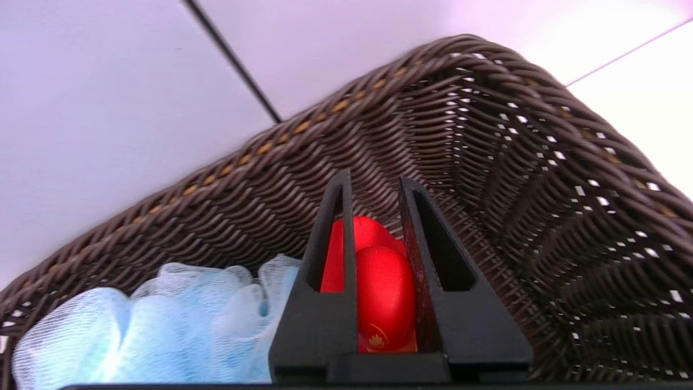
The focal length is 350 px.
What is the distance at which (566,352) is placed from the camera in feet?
0.591

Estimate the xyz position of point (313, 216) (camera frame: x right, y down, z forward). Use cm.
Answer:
(-1.9, 1.1, 20.8)

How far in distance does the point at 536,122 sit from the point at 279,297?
0.130m

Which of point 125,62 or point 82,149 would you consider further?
point 82,149

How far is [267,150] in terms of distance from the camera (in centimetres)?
16.8

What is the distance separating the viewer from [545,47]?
0.209 meters

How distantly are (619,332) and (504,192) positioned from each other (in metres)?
0.078

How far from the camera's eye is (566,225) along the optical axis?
0.151m

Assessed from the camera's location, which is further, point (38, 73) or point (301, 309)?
point (38, 73)

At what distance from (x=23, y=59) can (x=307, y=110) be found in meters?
0.102

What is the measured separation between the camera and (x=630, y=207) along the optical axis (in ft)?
0.389

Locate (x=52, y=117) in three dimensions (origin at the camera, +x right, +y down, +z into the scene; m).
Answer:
(-0.105, -0.029, 0.124)

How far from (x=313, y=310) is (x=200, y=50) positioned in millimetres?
104

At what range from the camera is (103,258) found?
0.174 metres

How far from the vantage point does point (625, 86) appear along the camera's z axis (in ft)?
0.799

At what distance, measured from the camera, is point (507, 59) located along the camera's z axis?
15.2cm

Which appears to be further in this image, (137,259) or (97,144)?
(137,259)
